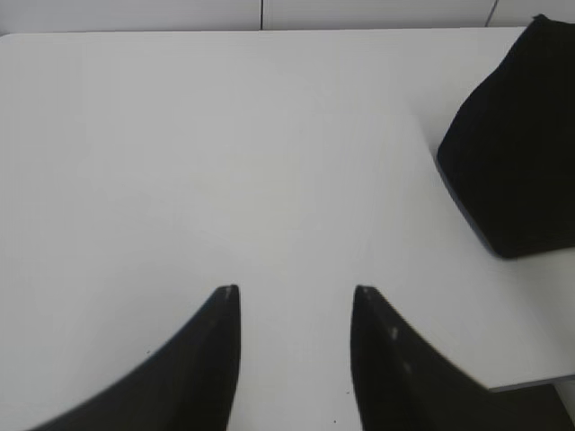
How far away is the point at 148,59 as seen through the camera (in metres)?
0.56

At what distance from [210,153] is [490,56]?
45.4cm

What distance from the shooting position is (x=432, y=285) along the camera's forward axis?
0.36 m

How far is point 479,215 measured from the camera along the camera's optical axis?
0.41 m

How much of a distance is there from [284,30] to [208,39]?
11.5 centimetres

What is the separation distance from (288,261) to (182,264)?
8.7 cm

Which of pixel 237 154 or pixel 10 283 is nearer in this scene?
pixel 10 283

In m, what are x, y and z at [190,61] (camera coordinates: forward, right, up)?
(0.568, -0.129, 0.182)

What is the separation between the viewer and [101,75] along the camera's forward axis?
529mm

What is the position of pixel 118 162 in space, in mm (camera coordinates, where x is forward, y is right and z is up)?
(430, -167, 39)

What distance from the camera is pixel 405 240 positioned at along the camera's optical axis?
15.56 inches

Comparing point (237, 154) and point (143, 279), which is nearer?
point (143, 279)

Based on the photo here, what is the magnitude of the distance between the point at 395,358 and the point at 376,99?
0.50m

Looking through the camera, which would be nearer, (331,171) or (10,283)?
(10,283)

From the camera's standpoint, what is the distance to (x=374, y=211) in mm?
416

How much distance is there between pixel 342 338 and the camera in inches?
12.93

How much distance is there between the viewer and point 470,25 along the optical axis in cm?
70.7

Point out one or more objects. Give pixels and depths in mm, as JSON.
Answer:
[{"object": "black bag", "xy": [521, 152], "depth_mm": 370}]
